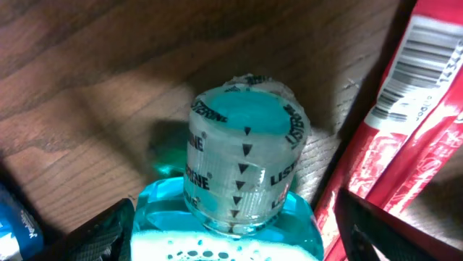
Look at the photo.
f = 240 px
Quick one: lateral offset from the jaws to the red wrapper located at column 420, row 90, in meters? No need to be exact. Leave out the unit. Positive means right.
+0.06
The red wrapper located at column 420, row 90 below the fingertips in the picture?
no
